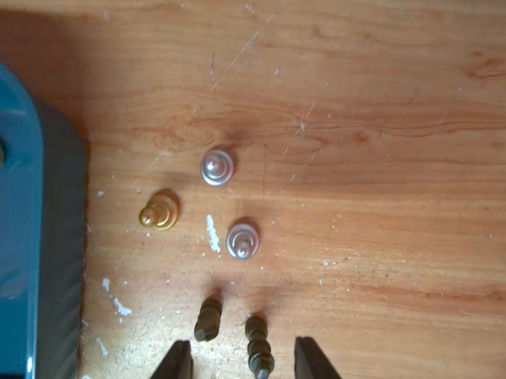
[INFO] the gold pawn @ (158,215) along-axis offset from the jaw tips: 3.4 in
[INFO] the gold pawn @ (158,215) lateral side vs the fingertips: Left
